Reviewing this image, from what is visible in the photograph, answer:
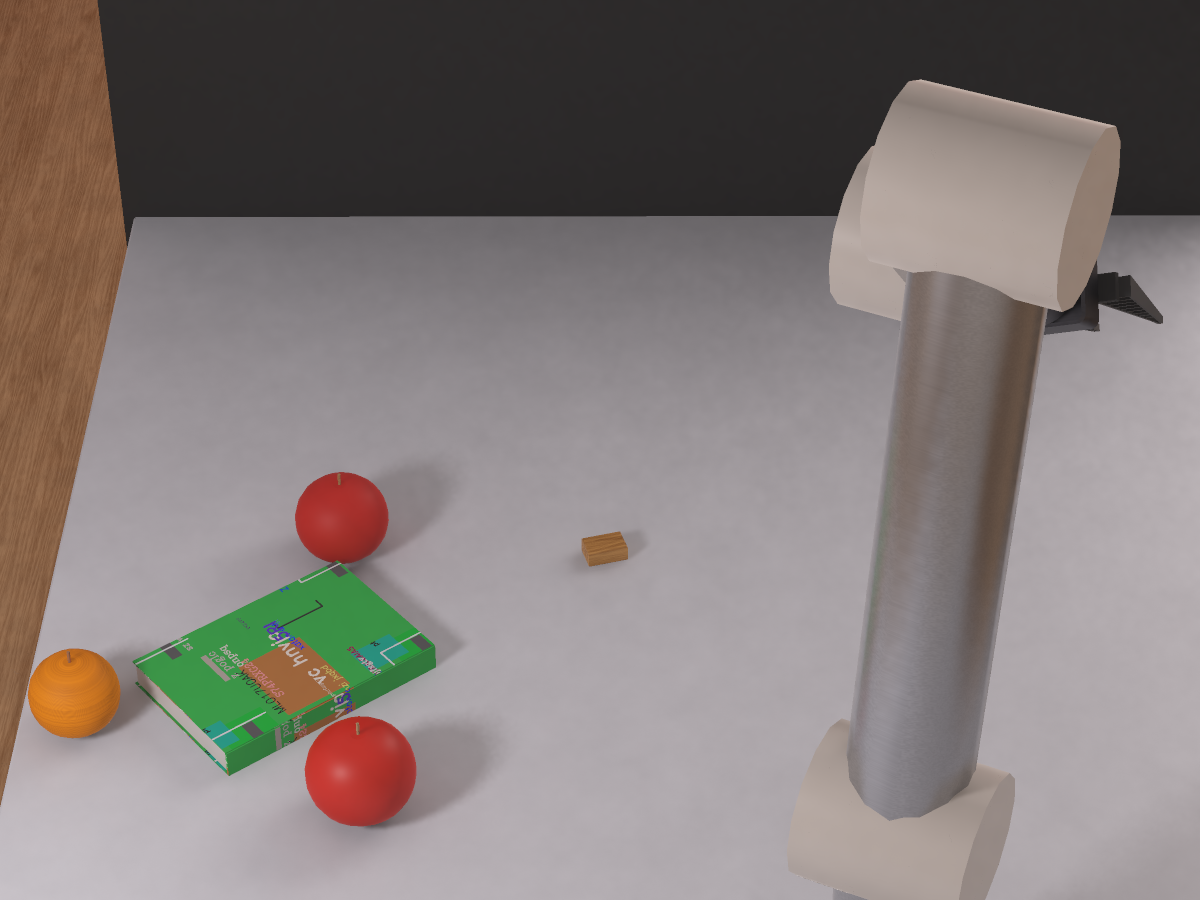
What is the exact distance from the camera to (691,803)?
2.149m

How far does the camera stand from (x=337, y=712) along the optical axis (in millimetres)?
2218

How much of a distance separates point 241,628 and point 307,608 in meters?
0.056

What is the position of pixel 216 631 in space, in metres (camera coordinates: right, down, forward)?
(-0.305, 0.144, 2.267)

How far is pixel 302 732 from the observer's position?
220.2 cm

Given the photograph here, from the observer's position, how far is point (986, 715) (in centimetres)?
222.6

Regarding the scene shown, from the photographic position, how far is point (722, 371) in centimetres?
258.5

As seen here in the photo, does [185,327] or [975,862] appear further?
[185,327]

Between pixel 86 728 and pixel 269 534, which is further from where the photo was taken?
pixel 269 534

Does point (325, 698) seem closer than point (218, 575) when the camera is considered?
Yes

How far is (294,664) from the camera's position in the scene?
7.337 feet

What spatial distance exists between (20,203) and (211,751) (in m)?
2.260

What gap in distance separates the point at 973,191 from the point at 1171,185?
4.045ft

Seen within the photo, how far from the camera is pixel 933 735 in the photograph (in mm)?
1792

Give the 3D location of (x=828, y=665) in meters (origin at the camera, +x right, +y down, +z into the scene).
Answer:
(0.182, 0.171, 2.272)

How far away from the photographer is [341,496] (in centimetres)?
233.0

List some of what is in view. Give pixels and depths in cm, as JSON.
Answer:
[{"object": "block", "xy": [604, 549], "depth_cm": 236.2}]

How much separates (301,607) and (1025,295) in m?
0.853
